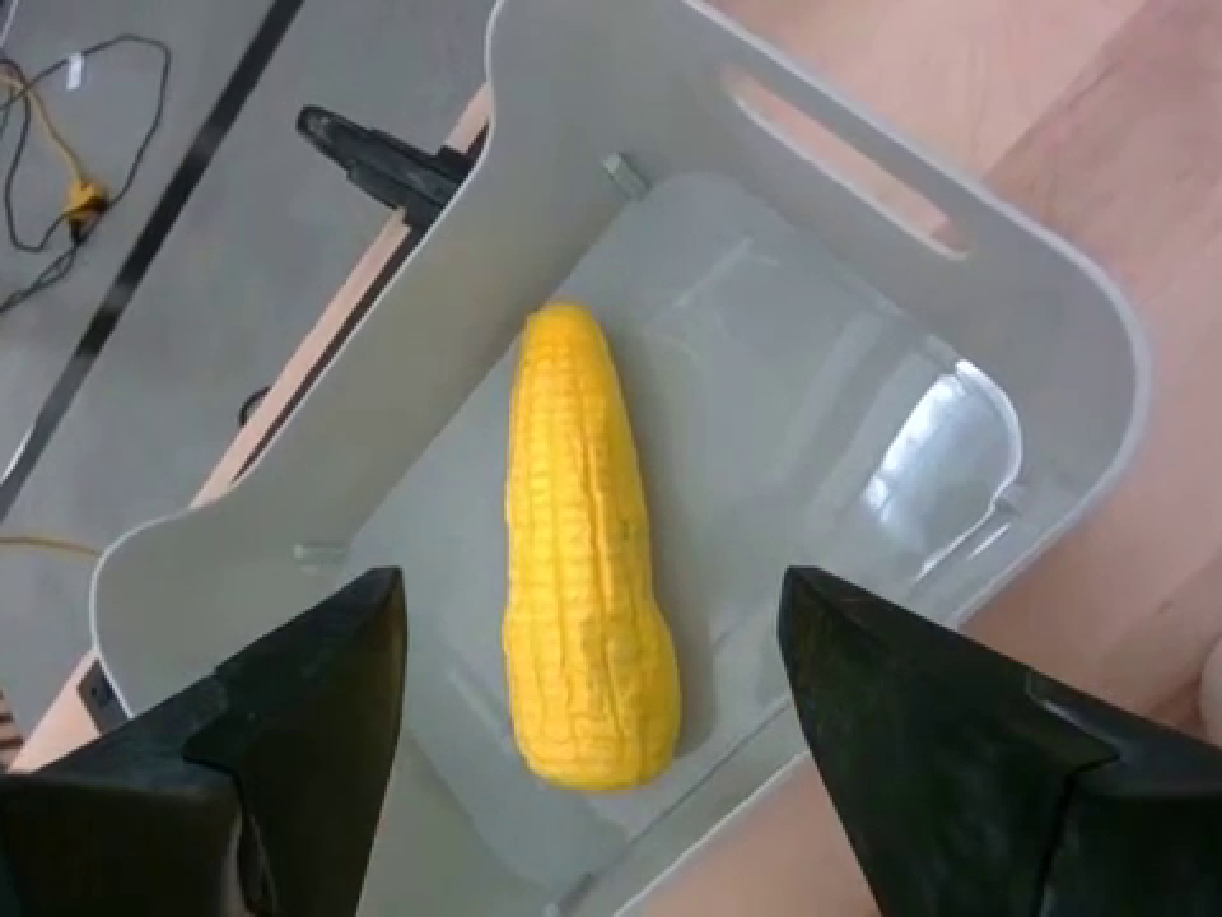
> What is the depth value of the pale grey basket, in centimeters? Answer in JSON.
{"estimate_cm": 13.2}
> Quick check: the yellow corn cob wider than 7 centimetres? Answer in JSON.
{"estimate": false}
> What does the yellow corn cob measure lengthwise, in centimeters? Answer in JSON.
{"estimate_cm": 12.3}
